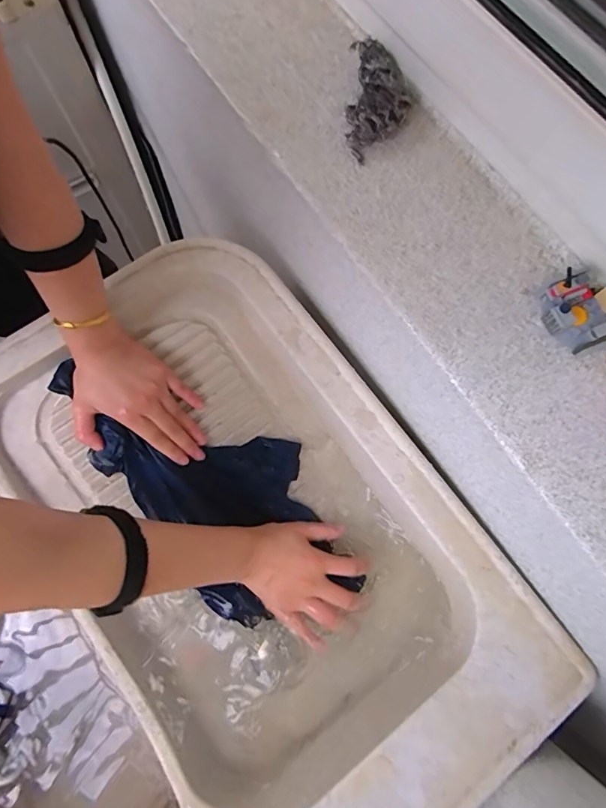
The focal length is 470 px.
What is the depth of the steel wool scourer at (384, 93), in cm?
40.4
